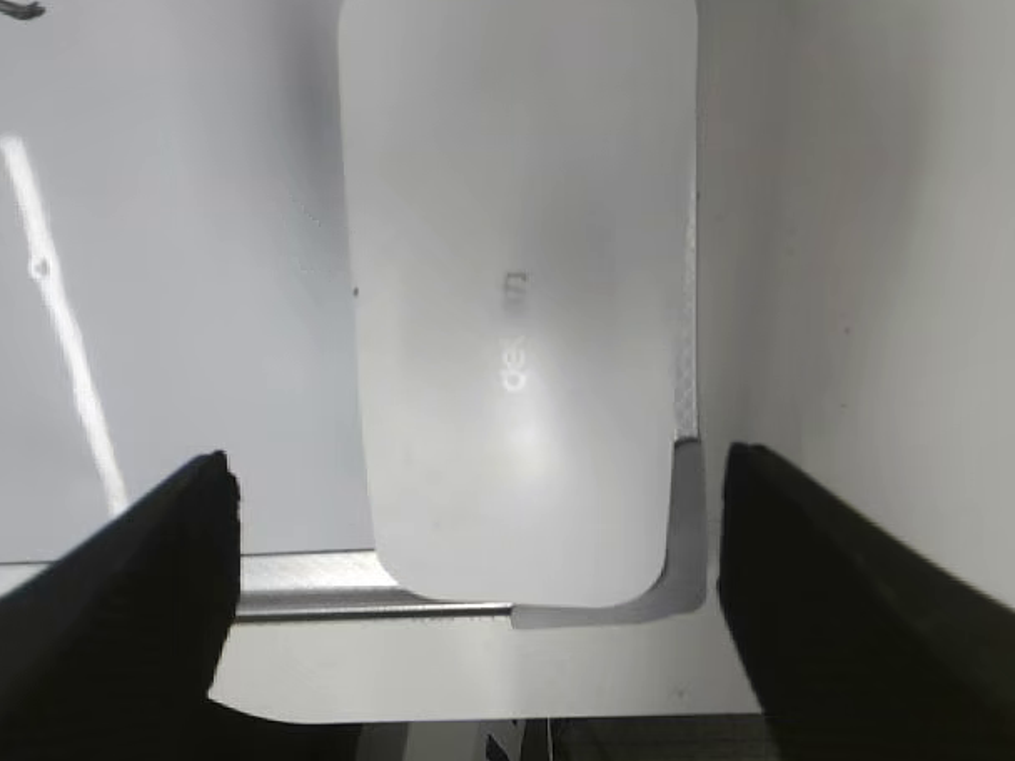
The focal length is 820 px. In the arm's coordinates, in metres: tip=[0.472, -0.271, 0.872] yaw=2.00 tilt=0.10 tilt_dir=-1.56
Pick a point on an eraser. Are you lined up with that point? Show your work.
Eraser: pixel (525, 279)
Spot straight below the gripper: (492, 377)
Gap right in the image: about 0.006 m
Gap up in the image: about 0.020 m
Image right, in the arm's axes = (cos(yaw), sin(yaw)) = (cos(2.00), sin(2.00)) = (-0.416, 0.909)
Image up, in the arm's axes = (-sin(yaw), cos(yaw)) = (-0.909, -0.416)
Move = gap right * image right + gap up * image up = 0.006 * (-0.416, 0.909) + 0.020 * (-0.909, -0.416) = (-0.021, -0.003) m
Target = tip + move = (0.472, -0.271) + (-0.021, -0.003) = (0.451, -0.274) m
Distance to move = sqrt((-0.021)^2 + (-0.003)^2) = 0.021 m
Lined up (within 0.02 m)? 0.021 >= 0.02, so no
